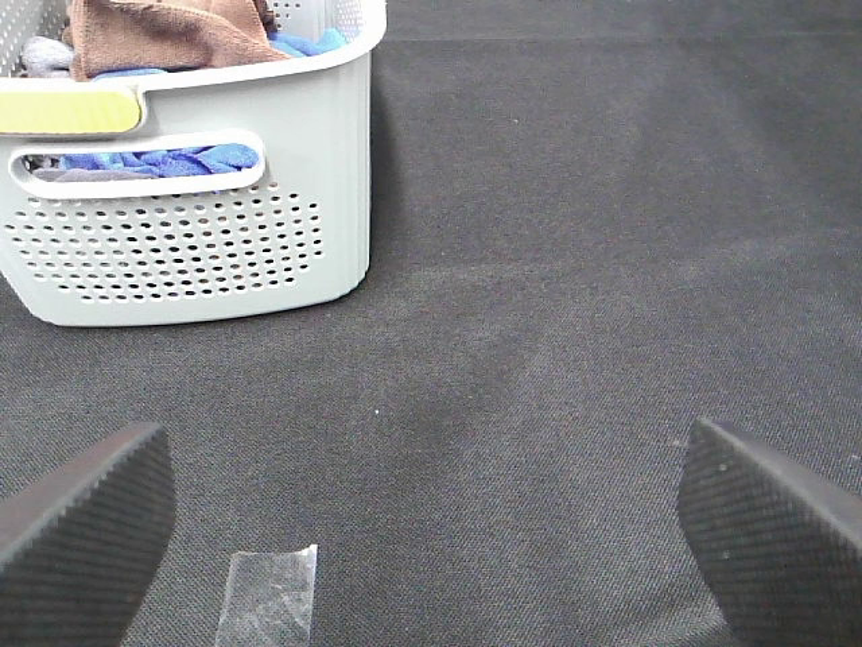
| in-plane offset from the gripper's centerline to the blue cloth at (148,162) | Left 16.8 centimeters and up 0.2 centimeters. |
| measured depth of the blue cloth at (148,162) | 41.3 centimeters. |
